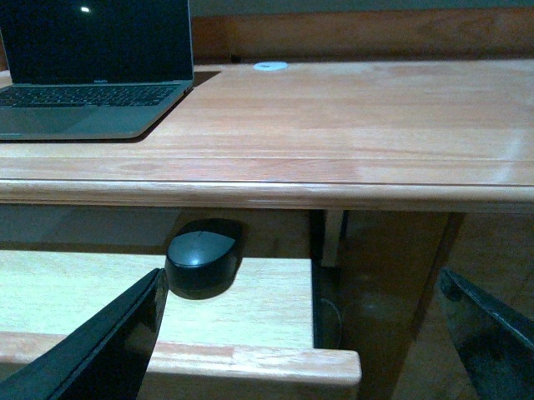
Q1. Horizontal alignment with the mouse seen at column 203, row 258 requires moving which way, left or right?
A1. Left for the mouse seen at column 203, row 258.

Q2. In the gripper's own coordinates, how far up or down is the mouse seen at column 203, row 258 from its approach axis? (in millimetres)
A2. The gripper should go 99 millimetres down.

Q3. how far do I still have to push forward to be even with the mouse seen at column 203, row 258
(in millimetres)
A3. 130 millimetres or so.

